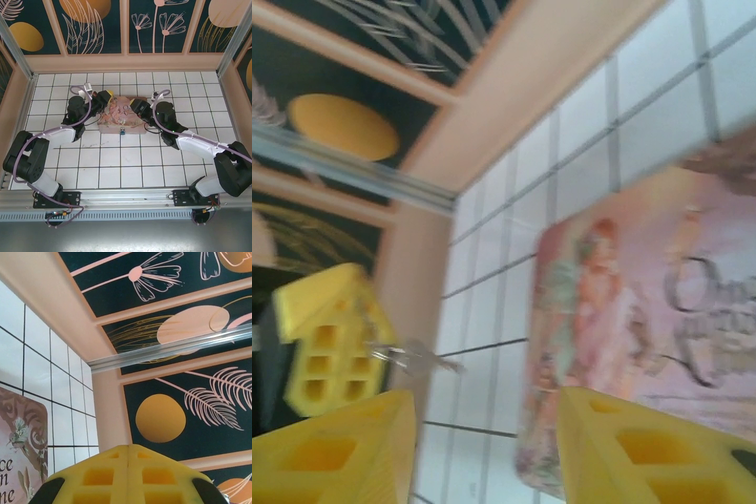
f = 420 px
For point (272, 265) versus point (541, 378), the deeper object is point (272, 265).
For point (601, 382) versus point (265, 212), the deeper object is point (265, 212).
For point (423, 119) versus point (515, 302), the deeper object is point (423, 119).
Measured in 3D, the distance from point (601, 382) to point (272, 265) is 618 mm.
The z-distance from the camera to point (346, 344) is 170 mm.
